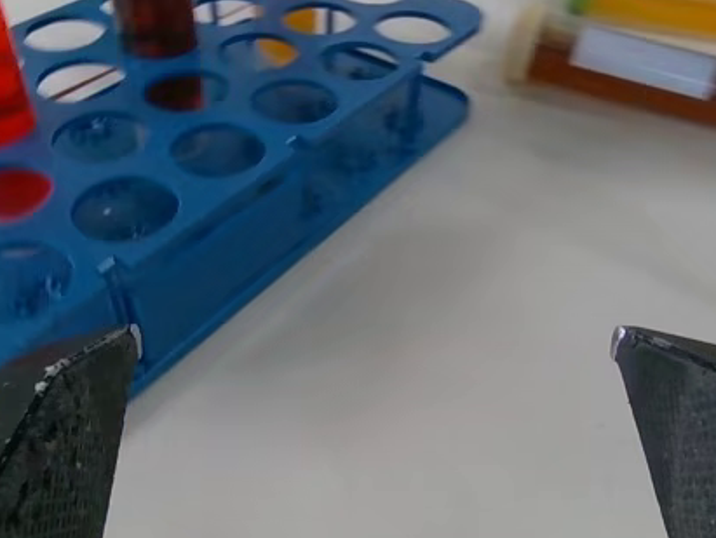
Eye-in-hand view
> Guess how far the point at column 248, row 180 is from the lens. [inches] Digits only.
7.6
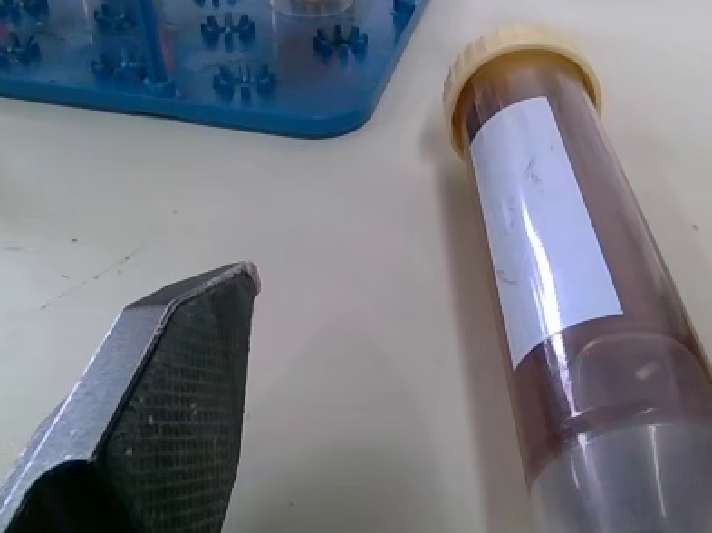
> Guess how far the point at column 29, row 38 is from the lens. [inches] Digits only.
8.3
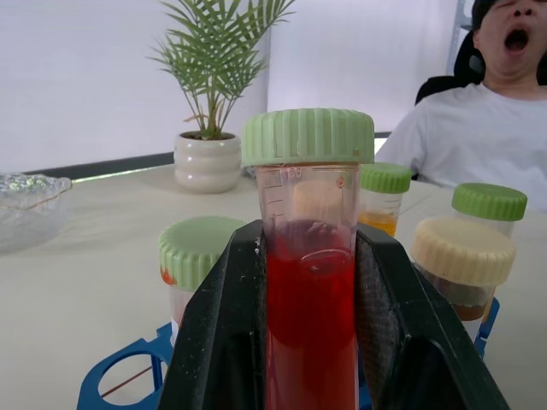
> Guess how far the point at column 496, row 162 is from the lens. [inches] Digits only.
31.8
